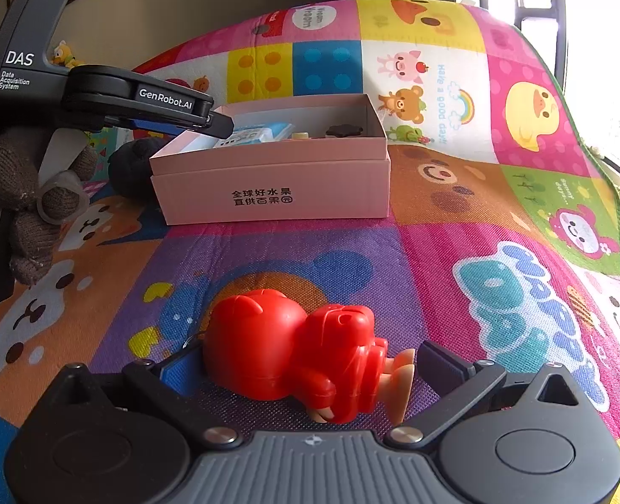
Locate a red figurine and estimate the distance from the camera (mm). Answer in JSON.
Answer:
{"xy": [292, 355], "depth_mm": 102}

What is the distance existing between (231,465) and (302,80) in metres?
0.455

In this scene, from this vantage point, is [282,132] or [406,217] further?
[282,132]

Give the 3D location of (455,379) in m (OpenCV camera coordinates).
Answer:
(0.046, 0.040, 0.087)

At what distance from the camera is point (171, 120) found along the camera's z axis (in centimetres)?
13.9

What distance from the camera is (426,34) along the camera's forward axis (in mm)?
370

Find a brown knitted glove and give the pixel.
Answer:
[17, 194]

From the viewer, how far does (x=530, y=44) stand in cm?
35.0

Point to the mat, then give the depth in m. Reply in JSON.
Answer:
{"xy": [500, 278], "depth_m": 0.180}

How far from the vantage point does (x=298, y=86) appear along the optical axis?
406 millimetres

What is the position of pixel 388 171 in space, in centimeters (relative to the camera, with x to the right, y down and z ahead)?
(5.8, -6.0, 22.3)

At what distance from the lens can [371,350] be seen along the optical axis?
96mm

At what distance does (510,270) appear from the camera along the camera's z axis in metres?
0.185

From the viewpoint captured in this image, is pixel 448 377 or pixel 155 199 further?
pixel 155 199

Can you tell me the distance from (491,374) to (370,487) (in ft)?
0.182

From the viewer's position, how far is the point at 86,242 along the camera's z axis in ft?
0.898

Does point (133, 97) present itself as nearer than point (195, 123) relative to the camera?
Yes

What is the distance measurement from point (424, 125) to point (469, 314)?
337 millimetres

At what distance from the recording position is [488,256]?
199 mm

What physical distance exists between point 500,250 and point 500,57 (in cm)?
37.9
